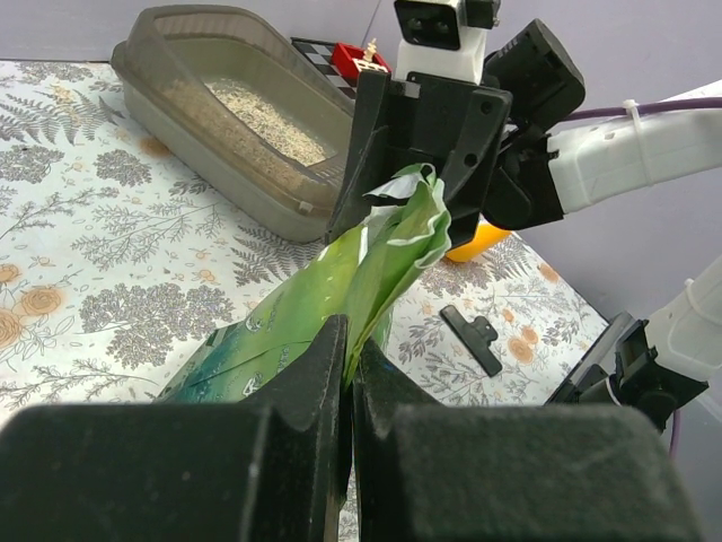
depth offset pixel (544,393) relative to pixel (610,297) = -211 millimetres
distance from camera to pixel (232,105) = 618 millimetres
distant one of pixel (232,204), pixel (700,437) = Pixel (700,437)
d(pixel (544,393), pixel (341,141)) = 454 millimetres
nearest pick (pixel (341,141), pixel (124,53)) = Pixel (124,53)
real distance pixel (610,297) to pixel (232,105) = 691 millimetres
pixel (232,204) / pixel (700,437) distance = 721 millimetres
